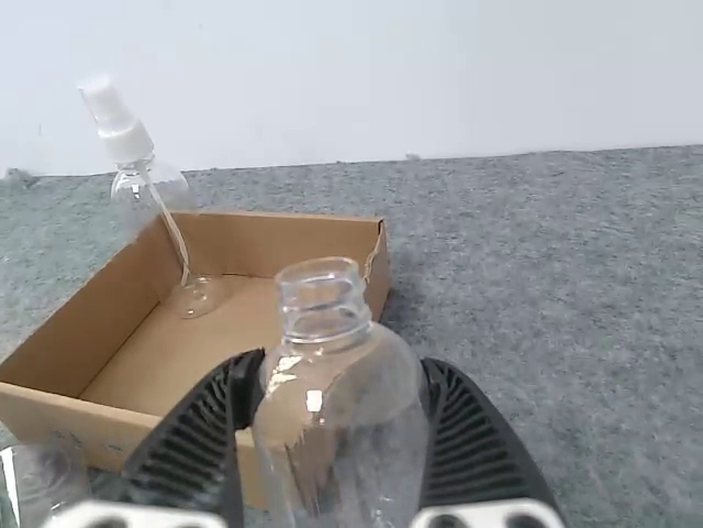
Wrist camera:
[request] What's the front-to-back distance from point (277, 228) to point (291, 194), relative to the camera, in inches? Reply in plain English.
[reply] Depth difference is 4.6in.
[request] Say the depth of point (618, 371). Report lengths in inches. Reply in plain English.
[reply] That's 9.7in.
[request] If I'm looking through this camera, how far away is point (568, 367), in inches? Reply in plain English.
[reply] I'd estimate 9.9in.
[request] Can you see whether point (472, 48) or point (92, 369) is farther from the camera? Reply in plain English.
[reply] Point (472, 48) is farther.
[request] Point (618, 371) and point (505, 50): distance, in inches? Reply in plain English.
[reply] Just about 10.2in.
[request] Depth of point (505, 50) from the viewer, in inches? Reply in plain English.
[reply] Maybe 15.1in.
